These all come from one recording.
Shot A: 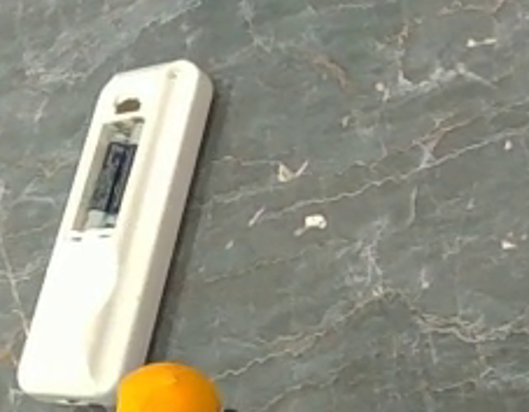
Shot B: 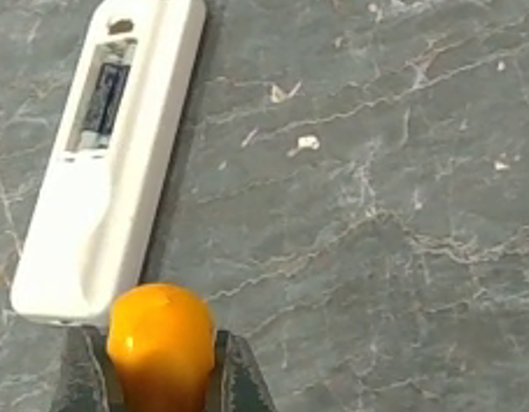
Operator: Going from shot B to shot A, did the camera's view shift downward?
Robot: no
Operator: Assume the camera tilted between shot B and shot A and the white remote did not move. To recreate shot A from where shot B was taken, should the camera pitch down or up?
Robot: up
